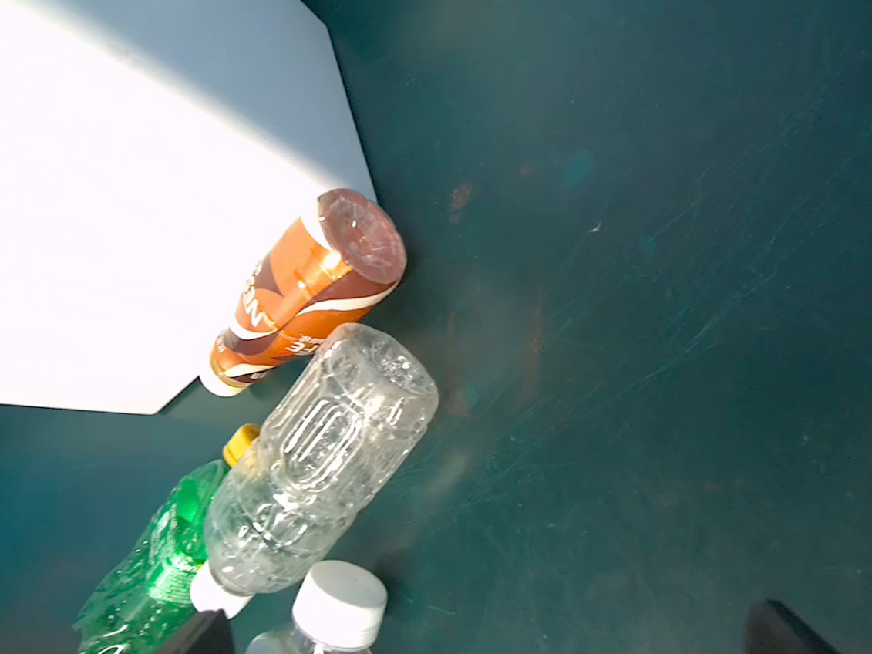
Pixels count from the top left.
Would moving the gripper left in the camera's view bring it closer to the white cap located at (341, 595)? Yes.
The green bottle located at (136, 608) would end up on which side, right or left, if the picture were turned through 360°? Left.
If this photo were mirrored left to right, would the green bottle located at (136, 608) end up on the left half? No.
